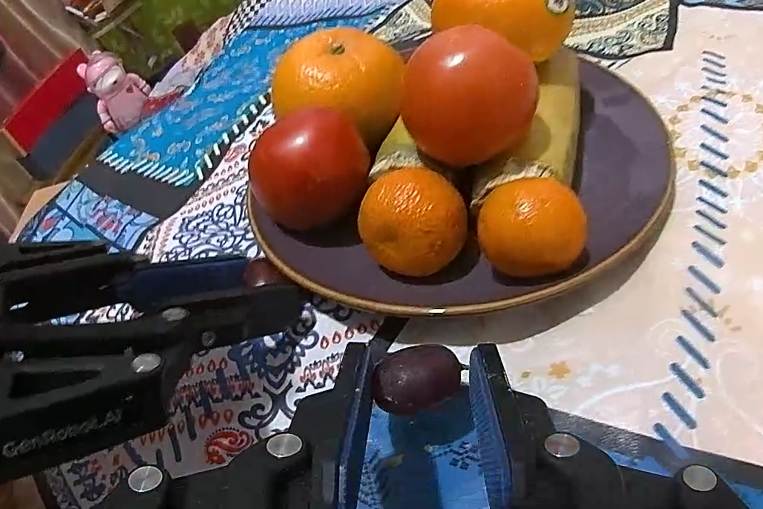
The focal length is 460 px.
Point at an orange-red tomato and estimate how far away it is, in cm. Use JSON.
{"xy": [308, 166], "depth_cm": 15.9}
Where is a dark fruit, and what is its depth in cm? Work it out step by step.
Location: (411, 380)
Edge pixels: (405, 349), (427, 409)
Size in the image = √((427 − 405)² + (409 − 349)²) = 64 px
Actual size ≈ 1.7 cm
Depth = focal length × actual size ÷ size in the image = 460 × 1.7 ÷ 64 = 12.2 cm
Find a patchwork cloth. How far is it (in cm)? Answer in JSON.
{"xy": [761, 65], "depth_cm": 18.0}
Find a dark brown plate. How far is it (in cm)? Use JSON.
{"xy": [625, 156], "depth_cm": 17.7}
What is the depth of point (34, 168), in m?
0.770
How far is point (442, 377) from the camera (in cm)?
11.6
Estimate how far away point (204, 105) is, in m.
0.334
